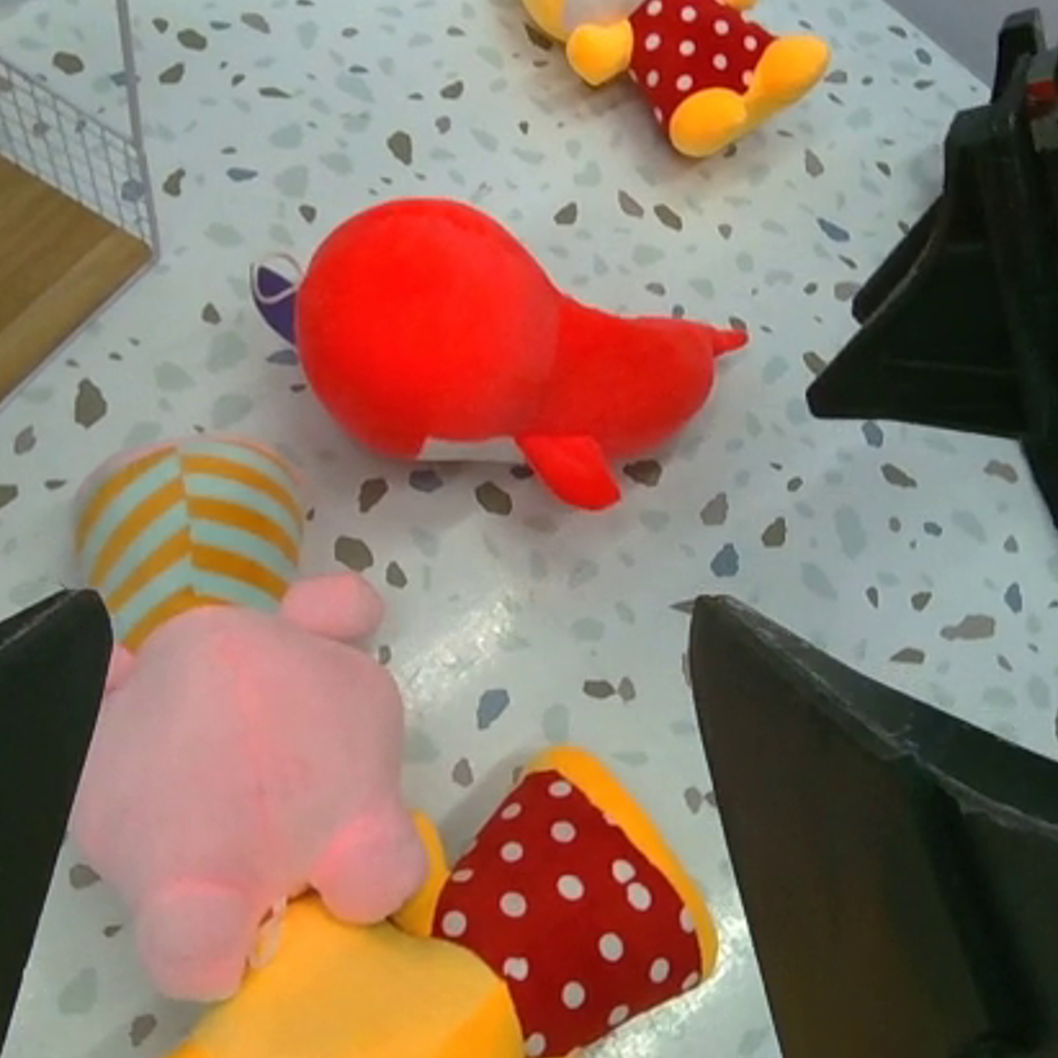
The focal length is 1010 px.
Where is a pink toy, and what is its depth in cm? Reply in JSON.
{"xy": [243, 763], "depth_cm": 30.7}
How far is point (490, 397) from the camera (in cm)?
39.9
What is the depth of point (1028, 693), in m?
0.46
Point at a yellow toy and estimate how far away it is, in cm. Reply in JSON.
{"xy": [570, 925], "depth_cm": 31.4}
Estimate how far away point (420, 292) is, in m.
0.39
